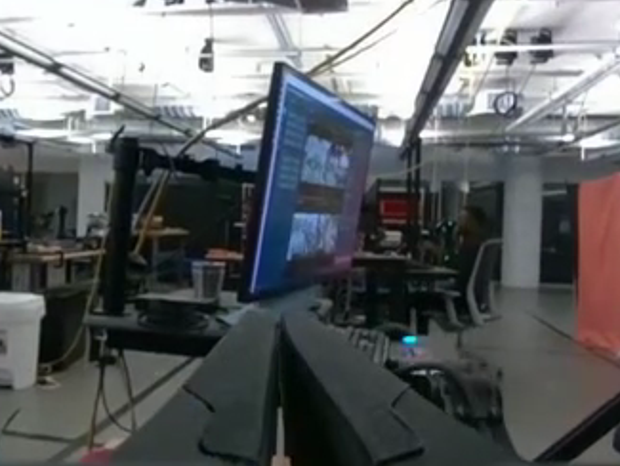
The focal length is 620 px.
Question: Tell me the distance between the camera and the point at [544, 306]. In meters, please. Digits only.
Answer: 6.05

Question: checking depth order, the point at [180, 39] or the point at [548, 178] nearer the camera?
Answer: point at [180, 39]

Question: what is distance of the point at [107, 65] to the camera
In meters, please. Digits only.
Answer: 5.24

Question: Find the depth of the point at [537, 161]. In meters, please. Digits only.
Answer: 5.80

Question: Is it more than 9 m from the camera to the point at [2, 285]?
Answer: No.

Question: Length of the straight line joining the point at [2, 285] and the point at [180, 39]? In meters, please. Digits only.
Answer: 2.47

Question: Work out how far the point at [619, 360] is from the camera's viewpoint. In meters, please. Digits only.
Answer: 5.52

